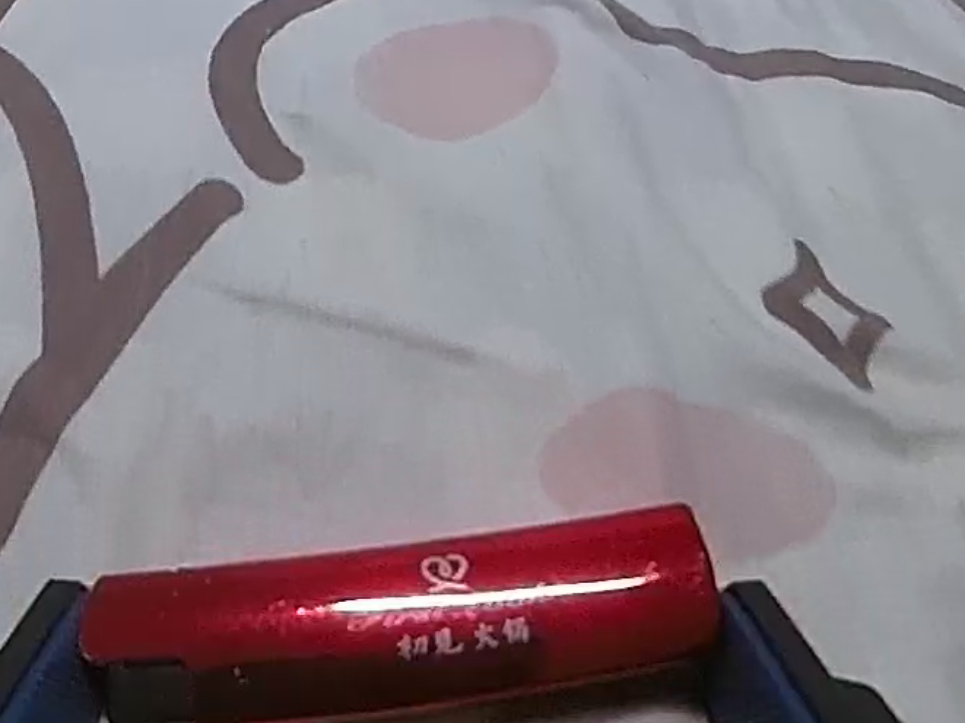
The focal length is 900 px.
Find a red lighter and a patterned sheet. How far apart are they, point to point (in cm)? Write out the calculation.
Red lighter: pixel (408, 637), depth ≈ 10.2 cm
Patterned sheet: pixel (408, 177), depth ≈ 16.8 cm
Gap in the image plane ≈ 6.7 cm
Depth gap = 16.8 - 10.2 = 6.6 cm
Straight-line distance = sqrt(gap in the image plane^2 + depth gap^2) = sqrt(6.7^2 + 6.6^2) = 9.4 cm
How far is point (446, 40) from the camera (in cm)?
19.7
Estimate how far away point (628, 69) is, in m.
0.192
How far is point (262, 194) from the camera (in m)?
0.164
